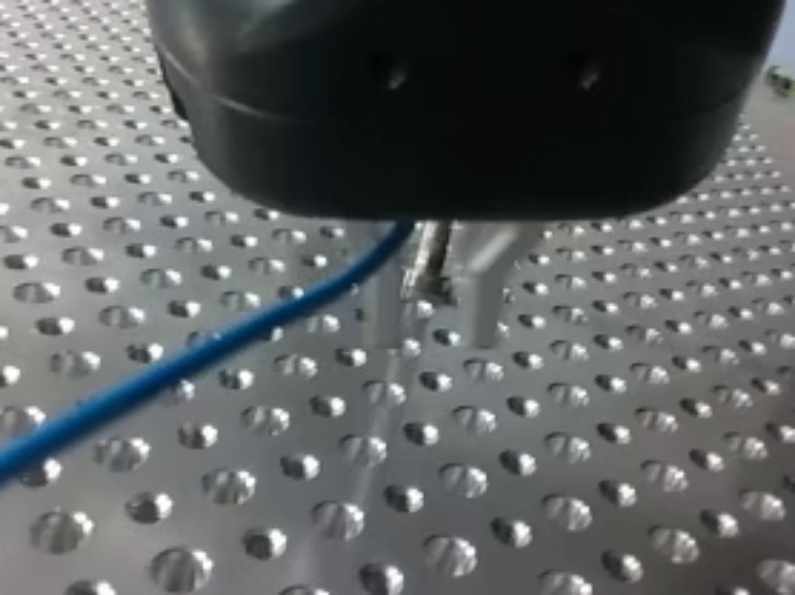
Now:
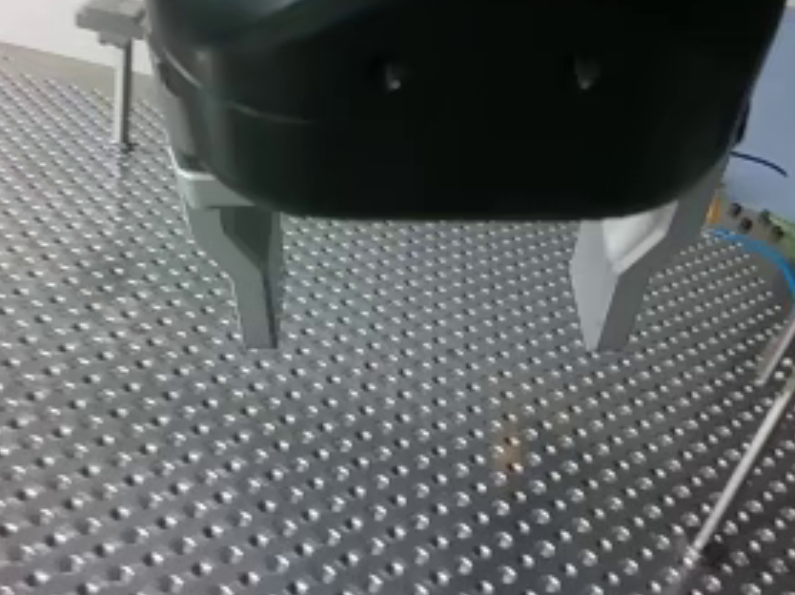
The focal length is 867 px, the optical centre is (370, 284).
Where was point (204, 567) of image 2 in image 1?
out of view
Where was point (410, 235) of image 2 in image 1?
hidden
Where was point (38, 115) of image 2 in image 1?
out of view
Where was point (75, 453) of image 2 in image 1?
out of view
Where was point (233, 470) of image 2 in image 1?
out of view
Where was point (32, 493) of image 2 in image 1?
out of view
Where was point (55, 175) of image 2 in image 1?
out of view
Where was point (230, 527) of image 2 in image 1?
out of view
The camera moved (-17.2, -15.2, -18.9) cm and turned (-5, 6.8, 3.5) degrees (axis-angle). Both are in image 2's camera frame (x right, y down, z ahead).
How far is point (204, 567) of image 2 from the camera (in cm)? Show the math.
In image 1: out of view, so can't triangulate
Depth by eye ≈ 36.0 cm
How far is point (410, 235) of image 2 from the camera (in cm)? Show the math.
In image 1: hidden, so can't triangulate
Depth by eye ≈ 64.1 cm
